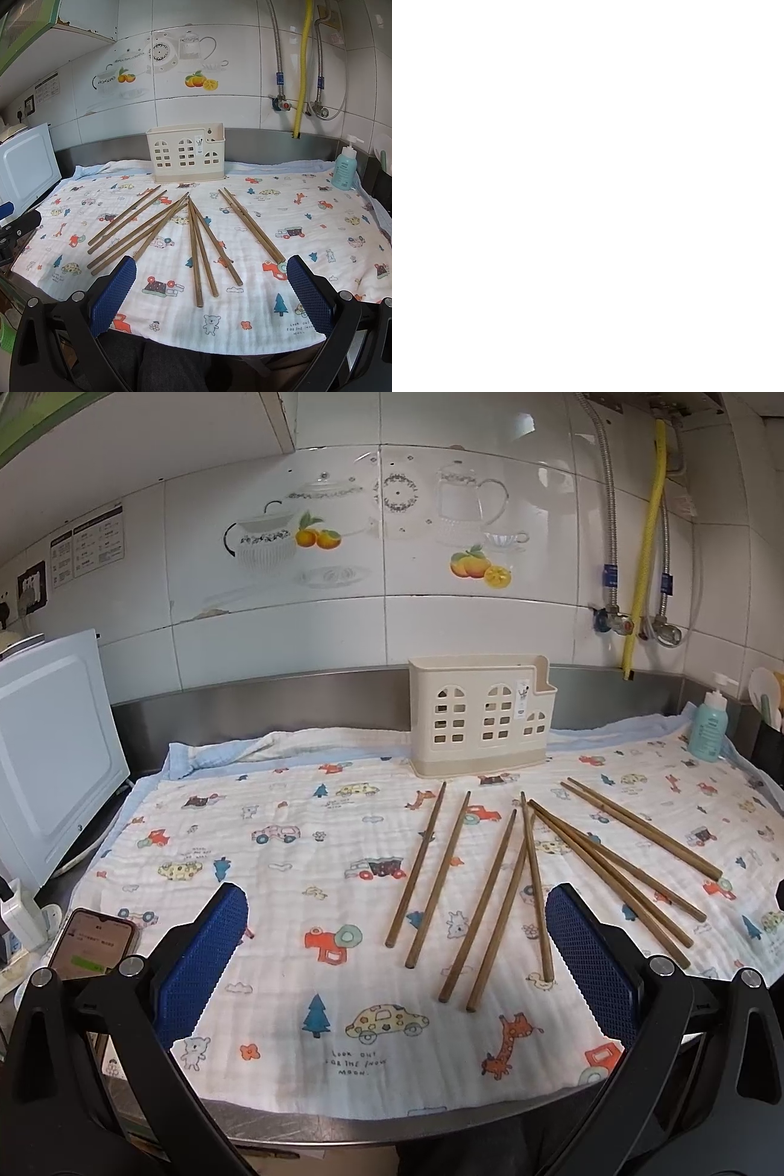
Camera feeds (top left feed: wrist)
**Question:** Need depth of the cream utensil caddy at (x=186, y=157) from the camera. Measure in centimetres. No need to be exact. Format: JSON
**Answer:** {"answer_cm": 46}

**Question:** Seen from the camera, which is farther off, the teal soap bottle at (x=343, y=169) or the cartoon-print cloth at (x=316, y=217)? Format: JSON
**Answer:** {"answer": "teal soap bottle"}

**Question:** What's the 3D distance the cream utensil caddy at (x=186, y=157) to the teal soap bottle at (x=343, y=169), in centimetres? No need to be exact. Format: JSON
**Answer:** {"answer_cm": 44}

**Question:** Work out how far the point at (x=324, y=266) is from the camera's viewpoint. Measure in centimetres. No need to be exact. Format: JSON
**Answer:** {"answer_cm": 22}

